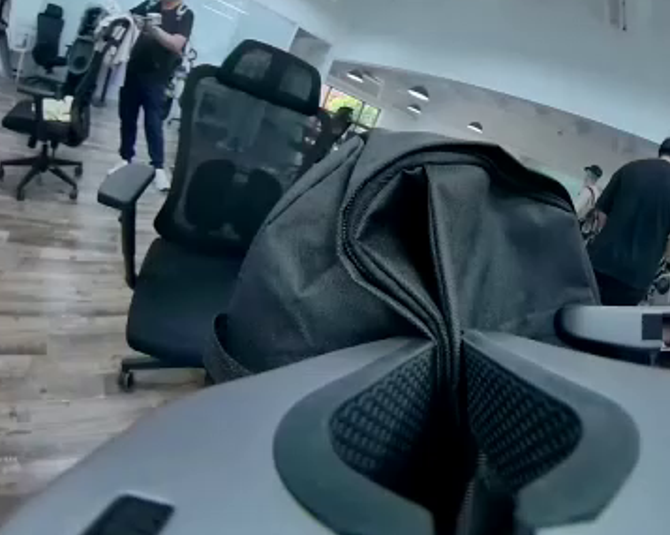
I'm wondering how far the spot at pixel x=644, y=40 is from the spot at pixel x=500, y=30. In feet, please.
About 6.0 ft

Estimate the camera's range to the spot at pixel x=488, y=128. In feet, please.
About 13.4 ft

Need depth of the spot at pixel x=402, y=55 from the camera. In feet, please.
About 11.9 ft

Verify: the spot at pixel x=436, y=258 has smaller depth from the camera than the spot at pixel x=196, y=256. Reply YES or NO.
YES

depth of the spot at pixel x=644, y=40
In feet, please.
About 3.6 ft

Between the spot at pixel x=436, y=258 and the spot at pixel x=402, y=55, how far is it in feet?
About 16.1 ft

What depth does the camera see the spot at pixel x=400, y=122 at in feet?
About 17.4 ft

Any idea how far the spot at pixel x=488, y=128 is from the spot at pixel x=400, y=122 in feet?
About 6.4 ft

